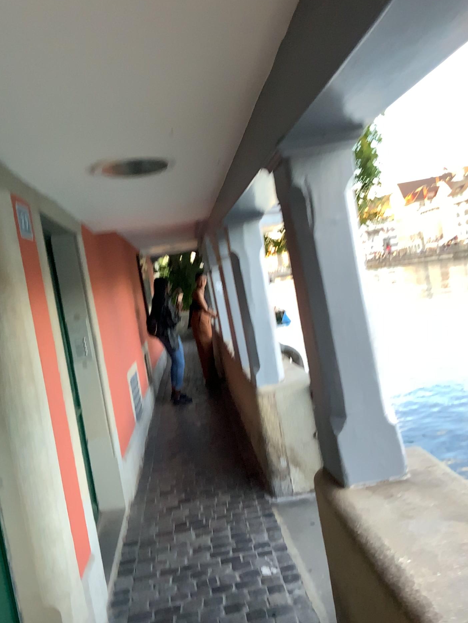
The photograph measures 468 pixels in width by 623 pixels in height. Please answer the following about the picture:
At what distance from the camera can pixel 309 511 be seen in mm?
3245

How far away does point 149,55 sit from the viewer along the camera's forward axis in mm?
1362

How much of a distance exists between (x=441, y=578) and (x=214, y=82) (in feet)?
4.81

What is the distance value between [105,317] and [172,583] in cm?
213

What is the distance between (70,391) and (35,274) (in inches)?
23.1

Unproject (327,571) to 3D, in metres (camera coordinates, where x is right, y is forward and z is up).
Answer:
(0.40, 2.27, -1.11)

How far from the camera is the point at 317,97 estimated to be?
128cm

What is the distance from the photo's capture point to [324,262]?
5.64 ft

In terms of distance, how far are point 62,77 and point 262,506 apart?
2824 mm

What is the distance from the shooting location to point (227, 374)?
459 cm

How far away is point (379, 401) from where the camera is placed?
1.74m

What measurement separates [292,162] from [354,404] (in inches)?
32.3

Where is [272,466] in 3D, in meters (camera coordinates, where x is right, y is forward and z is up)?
(0.26, 3.59, -1.05)

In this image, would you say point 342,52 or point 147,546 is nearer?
point 342,52

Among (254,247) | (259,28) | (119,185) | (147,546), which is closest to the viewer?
(259,28)

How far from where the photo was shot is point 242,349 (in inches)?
168

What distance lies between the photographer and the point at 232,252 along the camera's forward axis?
11.8ft

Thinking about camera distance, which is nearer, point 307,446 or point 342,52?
point 342,52

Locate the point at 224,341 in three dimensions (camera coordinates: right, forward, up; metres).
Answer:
(-0.08, 4.49, -0.26)

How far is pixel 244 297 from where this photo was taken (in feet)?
11.7

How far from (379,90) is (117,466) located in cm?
316

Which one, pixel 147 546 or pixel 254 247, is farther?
pixel 254 247

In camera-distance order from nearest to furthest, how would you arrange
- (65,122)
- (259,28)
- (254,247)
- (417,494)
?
(259,28) < (417,494) < (65,122) < (254,247)
